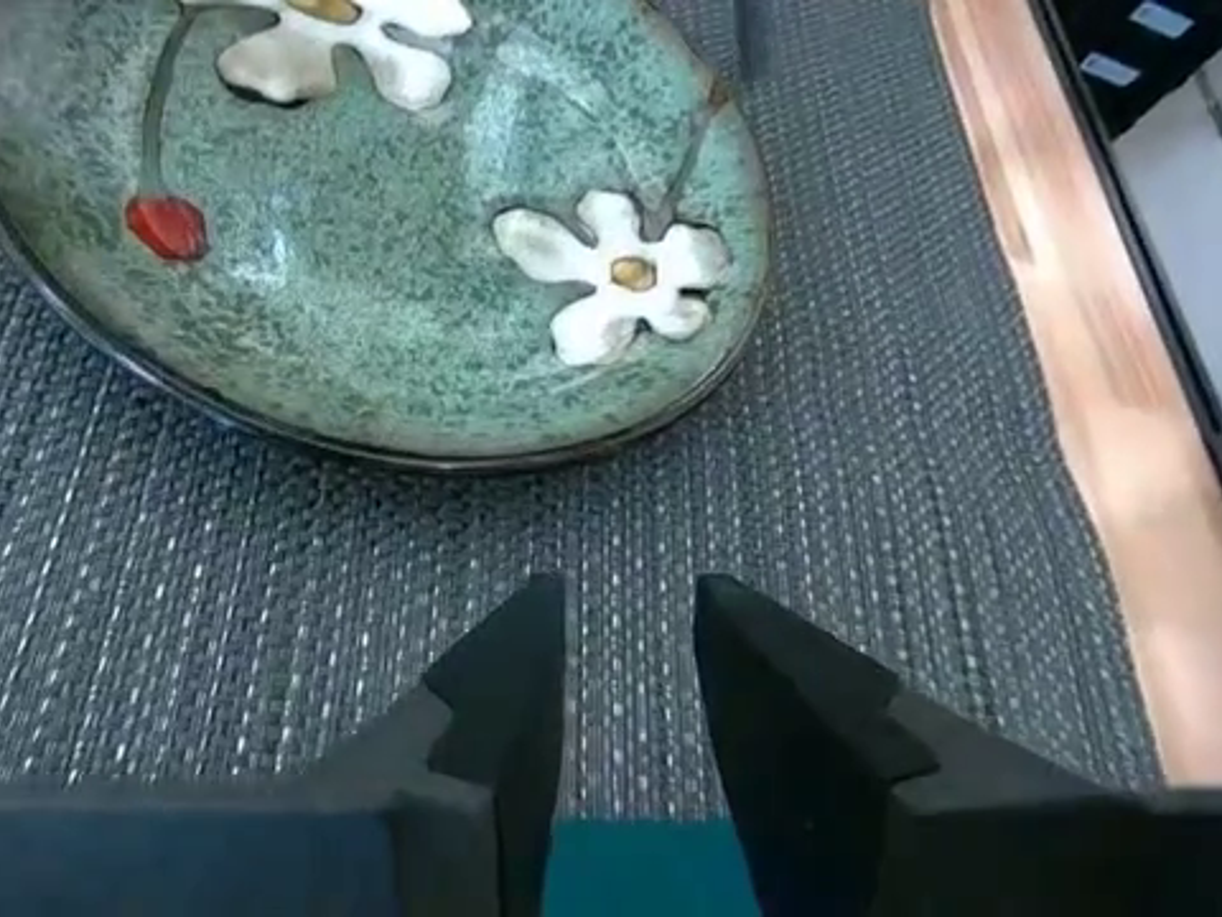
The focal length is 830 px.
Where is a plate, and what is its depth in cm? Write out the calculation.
Location: (375, 205)
Endpoints: (6, 235), (770, 235)
Span in pixels = 770 − 6 = 764 px
Actual span ≈ 18.9 cm
Depth = focal length × actual span / span in pixels = 830 × 18.9 / 764 = 20.5 cm
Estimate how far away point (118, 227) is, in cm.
18.6
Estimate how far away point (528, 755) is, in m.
0.068
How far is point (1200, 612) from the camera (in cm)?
27.7
